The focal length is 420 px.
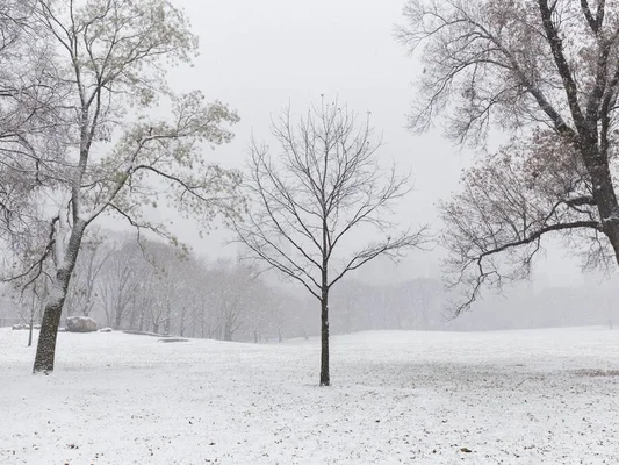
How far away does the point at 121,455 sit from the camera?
20.7 feet

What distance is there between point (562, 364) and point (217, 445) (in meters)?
15.4

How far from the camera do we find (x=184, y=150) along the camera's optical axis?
16.4 meters

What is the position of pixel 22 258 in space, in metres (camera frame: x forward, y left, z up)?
(14.76, 9.82, -0.90)

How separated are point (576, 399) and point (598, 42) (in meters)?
8.50

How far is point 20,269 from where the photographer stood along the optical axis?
16734mm

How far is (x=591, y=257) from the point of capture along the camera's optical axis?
55.7 feet

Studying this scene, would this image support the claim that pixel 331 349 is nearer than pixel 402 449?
No

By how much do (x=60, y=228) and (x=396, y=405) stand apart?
13095 mm

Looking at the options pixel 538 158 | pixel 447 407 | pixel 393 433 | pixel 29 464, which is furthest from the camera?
pixel 538 158

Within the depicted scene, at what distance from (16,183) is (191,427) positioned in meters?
6.84

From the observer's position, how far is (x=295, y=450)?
250 inches

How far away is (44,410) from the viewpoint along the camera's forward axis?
29.1 feet

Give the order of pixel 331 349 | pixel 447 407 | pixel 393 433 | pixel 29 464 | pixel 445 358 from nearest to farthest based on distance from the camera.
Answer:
1. pixel 29 464
2. pixel 393 433
3. pixel 447 407
4. pixel 445 358
5. pixel 331 349

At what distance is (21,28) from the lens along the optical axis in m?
8.45

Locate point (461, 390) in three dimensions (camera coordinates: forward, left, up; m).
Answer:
(10.44, -3.83, -3.96)

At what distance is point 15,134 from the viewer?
305 inches

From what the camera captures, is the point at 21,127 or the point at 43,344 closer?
the point at 21,127

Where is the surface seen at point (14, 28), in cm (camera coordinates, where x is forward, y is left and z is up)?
(832, 569, 394)

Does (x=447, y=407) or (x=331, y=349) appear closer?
(x=447, y=407)

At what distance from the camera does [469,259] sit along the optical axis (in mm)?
15640

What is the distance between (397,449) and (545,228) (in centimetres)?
1067

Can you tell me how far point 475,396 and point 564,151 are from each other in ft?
21.6
